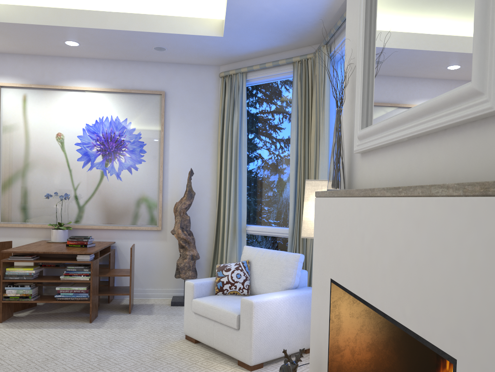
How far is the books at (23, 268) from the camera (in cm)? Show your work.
Edges: (6, 268), (40, 268)
Real size ≈ 29.7 cm
Size in pixels = 40 − 6 = 34 px
Focal length ≈ 430 px
Distance from the camera = focal length × real size ÷ size in pixels = 430 × 29.7 ÷ 34 = 375.6 cm
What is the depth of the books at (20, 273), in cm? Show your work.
Edges: (5, 273), (38, 273)
Real size ≈ 28.5 cm
Size in pixels = 38 − 5 = 33 px
Distance from the camera = focal length × real size ÷ size in pixels = 430 × 28.5 ÷ 33 = 371.4 cm
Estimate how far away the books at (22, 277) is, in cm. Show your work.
Edges: (4, 277), (37, 277)
Real size ≈ 28.7 cm
Size in pixels = 37 − 4 = 33 px
Distance from the camera = focal length × real size ÷ size in pixels = 430 × 28.7 ÷ 33 = 374.0 cm
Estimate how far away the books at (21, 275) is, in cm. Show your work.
Edges: (5, 274), (37, 275)
Real size ≈ 27.5 cm
Size in pixels = √((37 − 5)² + (275 − 274)²) = 32 px
Distance from the camera = focal length × real size ÷ size in pixels = 430 × 27.5 ÷ 32 = 369.5 cm
